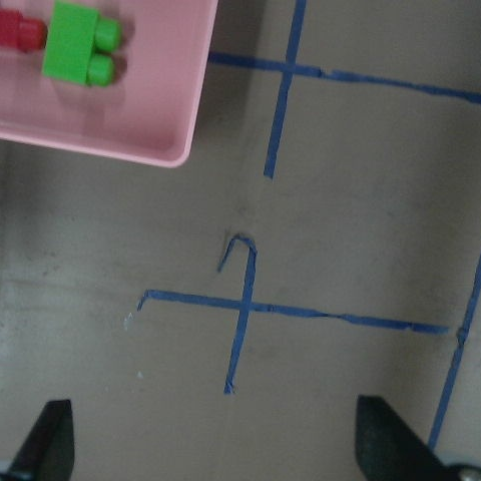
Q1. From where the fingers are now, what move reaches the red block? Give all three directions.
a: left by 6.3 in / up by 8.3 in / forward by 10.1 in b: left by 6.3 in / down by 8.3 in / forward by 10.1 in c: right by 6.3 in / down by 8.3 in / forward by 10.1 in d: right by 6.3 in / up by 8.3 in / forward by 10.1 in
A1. a: left by 6.3 in / up by 8.3 in / forward by 10.1 in

